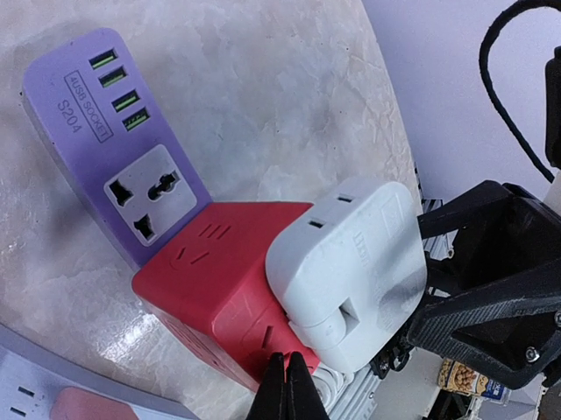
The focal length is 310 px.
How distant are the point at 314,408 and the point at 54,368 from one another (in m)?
0.12

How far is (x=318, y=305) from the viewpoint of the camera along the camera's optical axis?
0.09 m

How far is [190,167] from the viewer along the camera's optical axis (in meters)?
0.14

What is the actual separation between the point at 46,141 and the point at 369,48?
1.095ft

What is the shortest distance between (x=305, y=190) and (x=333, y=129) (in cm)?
6.7

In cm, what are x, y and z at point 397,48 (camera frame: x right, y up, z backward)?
(15.9, 22.2, -36.4)

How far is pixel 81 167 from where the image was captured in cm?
10.4

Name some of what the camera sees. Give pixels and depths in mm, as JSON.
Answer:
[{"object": "red socket cube", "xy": [211, 290], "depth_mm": 89}]

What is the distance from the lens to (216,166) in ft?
0.61

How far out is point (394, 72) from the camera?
0.39m

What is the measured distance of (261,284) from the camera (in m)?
0.09

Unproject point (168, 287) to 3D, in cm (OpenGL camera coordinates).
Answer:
(-3.9, -2.6, -10.0)

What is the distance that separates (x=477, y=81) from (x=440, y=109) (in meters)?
0.07

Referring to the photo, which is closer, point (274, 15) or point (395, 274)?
point (395, 274)

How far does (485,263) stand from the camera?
0.14 meters

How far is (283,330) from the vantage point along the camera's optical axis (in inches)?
3.75

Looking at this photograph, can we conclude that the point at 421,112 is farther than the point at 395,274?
Yes

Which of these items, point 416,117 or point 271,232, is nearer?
point 271,232
